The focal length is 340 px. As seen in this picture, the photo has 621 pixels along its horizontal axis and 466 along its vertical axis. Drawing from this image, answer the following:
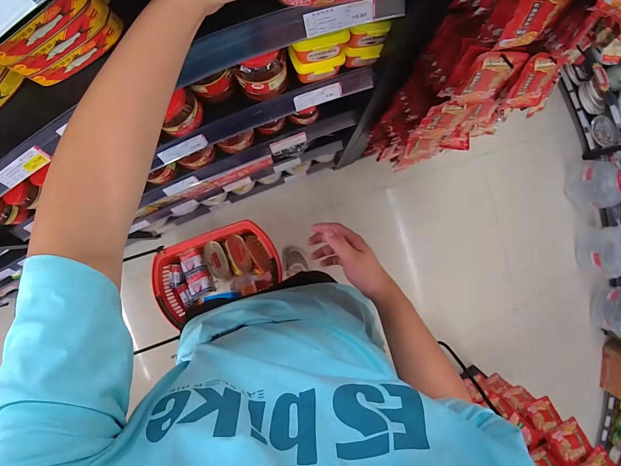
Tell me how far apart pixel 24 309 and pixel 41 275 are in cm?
3.0

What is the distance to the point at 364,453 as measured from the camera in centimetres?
22.8

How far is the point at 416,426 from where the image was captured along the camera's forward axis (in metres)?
0.259

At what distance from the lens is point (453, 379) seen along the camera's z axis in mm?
446

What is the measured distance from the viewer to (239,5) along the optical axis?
1.055ft

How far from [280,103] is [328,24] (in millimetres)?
242

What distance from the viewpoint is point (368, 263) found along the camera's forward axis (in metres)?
0.521

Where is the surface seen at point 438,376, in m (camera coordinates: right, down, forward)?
(0.194, 0.197, 0.440)

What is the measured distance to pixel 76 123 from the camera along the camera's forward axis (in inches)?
8.43

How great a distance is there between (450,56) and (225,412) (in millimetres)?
533

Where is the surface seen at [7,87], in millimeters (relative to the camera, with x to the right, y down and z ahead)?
(-401, -222, 305)

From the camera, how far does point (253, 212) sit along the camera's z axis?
1537 mm

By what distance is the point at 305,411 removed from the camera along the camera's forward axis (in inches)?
10.94

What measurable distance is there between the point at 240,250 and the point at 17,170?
889mm

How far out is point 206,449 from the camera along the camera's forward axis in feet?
0.657

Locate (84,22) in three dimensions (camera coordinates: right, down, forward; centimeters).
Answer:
(-22.7, -24.2, 26.1)

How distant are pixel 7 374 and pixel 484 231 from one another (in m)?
1.685

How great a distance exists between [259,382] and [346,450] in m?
0.119
